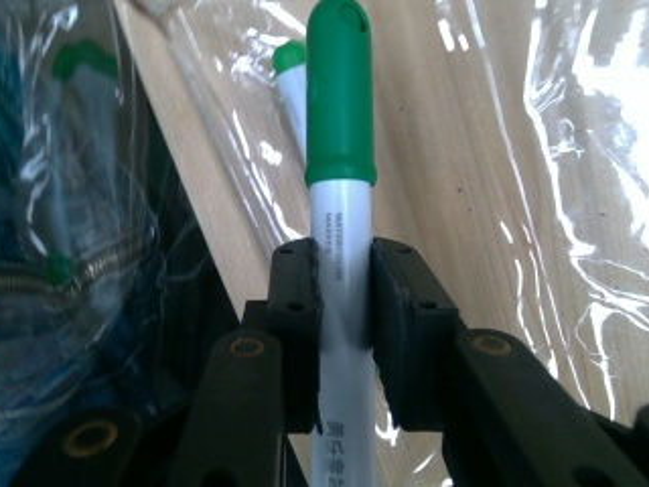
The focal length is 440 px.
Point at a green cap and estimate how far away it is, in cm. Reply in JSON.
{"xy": [341, 122], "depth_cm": 11.0}
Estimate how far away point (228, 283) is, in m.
0.185
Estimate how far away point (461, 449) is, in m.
0.068
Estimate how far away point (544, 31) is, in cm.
14.5
